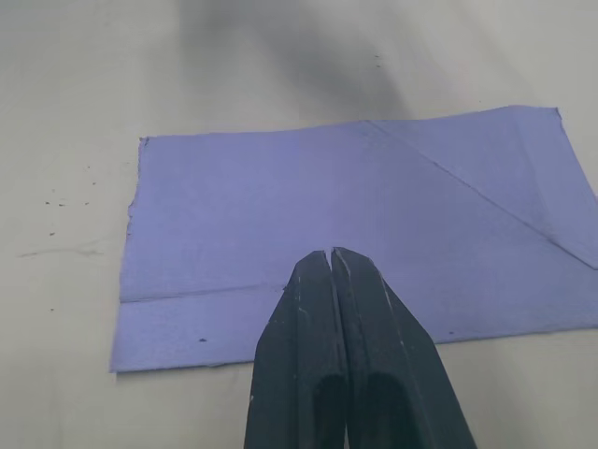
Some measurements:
> The paper at (279, 205) — depth? A rough figure will do.
117 mm
> What distance is the spot at (90, 387) from the camera at? A rough figure will do.
95 mm
> How far does the spot at (294, 32) lie from the point of view of this shot? A rough figure will do.
173 mm
> Determine whether the spot at (106, 207) or the spot at (106, 362) is closer to the camera.
The spot at (106, 362)
> In this picture, how far from the camera is the spot at (483, 344)? A rough figure will do.
97 mm
> Report the point-to-point distance between the spot at (90, 387) and the spot at (521, 417). A rough figure will do.
111 mm
> At what distance from the camera does the spot at (521, 417) appear? A rough figure will do.
90 mm
> how far is it the paper at (279, 205) to the spot at (236, 372)
A rough figure will do.
51 mm
